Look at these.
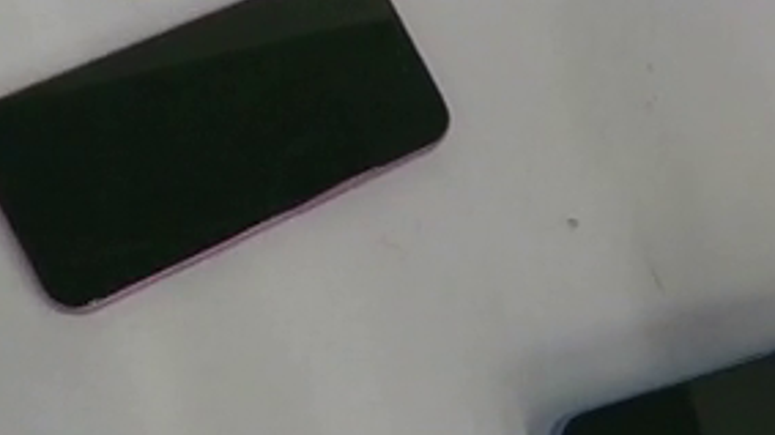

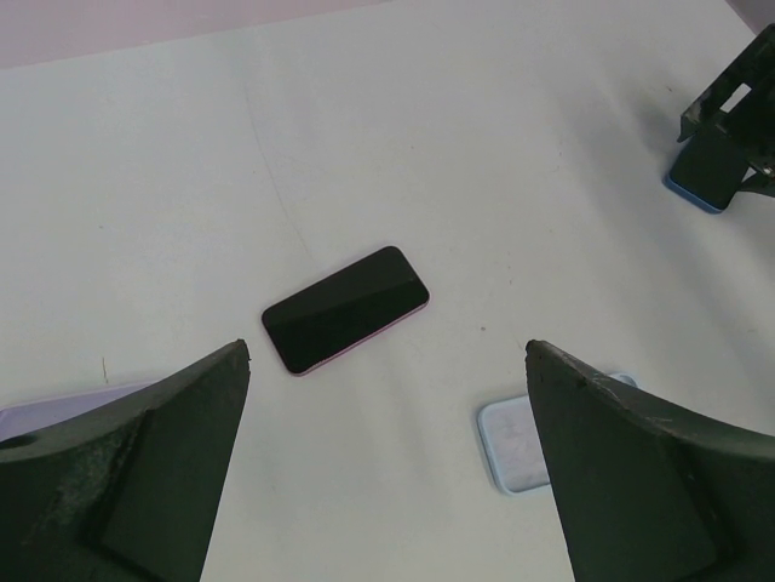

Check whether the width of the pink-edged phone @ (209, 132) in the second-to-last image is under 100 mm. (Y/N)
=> Y
